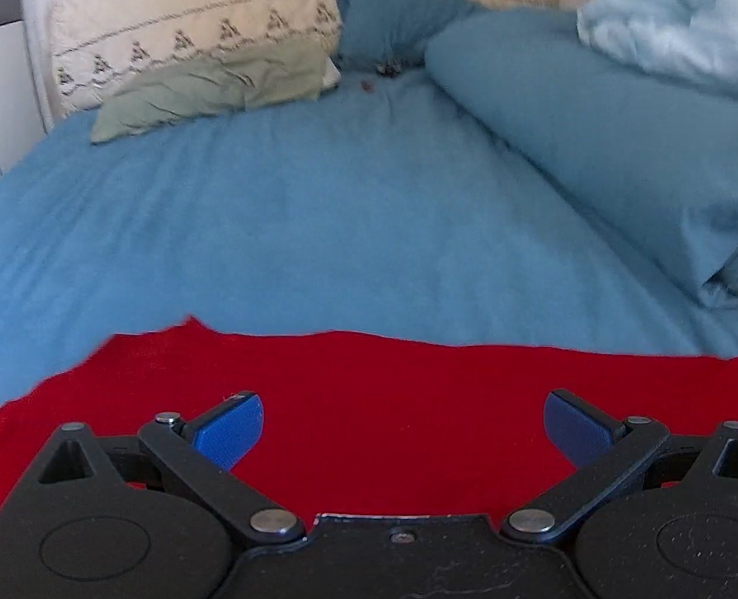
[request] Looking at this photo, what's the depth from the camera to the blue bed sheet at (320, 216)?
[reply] 19.7 inches.
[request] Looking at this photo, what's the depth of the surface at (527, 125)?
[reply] 21.6 inches.
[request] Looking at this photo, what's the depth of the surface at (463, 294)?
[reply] 14.7 inches.
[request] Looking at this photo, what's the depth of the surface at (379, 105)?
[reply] 33.1 inches.
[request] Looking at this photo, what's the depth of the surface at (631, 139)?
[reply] 14.8 inches.
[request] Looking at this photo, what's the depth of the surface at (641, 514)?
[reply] 2.1 inches.
